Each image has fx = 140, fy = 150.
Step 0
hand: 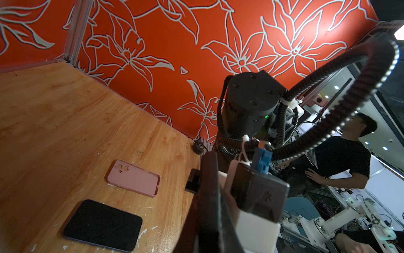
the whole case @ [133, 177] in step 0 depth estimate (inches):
17
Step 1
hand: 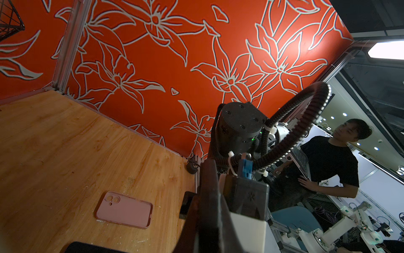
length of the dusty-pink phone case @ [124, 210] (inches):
6
